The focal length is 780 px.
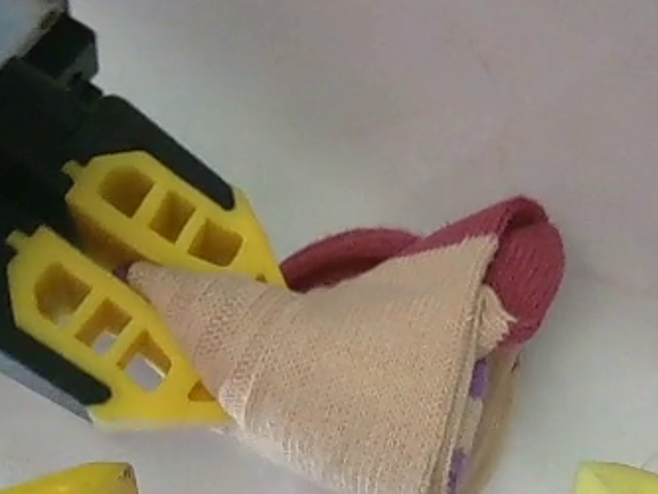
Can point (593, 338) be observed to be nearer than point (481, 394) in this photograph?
No

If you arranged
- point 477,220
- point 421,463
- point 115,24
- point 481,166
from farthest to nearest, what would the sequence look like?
point 115,24 → point 481,166 → point 477,220 → point 421,463

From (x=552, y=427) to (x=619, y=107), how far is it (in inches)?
3.26

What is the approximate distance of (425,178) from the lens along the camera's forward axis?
0.217m

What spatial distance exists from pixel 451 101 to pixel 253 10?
76 mm

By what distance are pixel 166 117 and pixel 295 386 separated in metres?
0.131

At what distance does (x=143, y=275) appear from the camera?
0.173m

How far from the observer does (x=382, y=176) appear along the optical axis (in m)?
0.223

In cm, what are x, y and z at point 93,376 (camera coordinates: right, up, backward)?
(-4.9, -2.7, -16.3)

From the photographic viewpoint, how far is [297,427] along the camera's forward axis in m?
0.163

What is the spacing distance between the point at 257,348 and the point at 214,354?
1.0 cm

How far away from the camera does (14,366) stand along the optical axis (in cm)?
16.1

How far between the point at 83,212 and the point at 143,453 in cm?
11.1

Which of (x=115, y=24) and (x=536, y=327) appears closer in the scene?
(x=536, y=327)

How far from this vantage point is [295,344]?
0.164 meters

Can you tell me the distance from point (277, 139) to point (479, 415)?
112 mm

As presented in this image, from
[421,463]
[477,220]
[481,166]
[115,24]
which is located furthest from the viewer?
[115,24]

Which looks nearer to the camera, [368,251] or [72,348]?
[72,348]

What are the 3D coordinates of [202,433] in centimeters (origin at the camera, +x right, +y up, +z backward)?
(-3.9, -5.7, -24.1)

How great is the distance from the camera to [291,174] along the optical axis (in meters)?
0.236

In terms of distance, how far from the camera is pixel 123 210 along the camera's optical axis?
6.96 inches

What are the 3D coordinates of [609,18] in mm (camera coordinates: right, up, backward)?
(73, 59, -198)

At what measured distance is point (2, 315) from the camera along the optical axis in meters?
0.157
